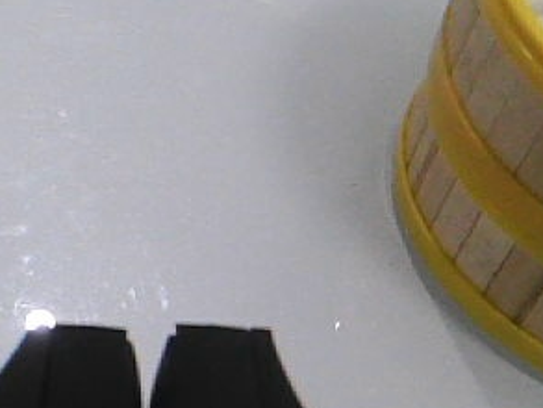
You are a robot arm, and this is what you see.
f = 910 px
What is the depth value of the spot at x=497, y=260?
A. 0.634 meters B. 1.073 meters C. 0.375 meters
C
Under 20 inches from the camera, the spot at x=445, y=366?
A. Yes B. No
A
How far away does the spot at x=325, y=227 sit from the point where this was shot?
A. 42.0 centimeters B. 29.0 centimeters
A
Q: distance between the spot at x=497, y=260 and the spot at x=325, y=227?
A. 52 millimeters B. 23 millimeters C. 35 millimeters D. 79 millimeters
D
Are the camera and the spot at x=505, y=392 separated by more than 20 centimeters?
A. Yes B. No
A
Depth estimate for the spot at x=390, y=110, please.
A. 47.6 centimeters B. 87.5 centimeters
A
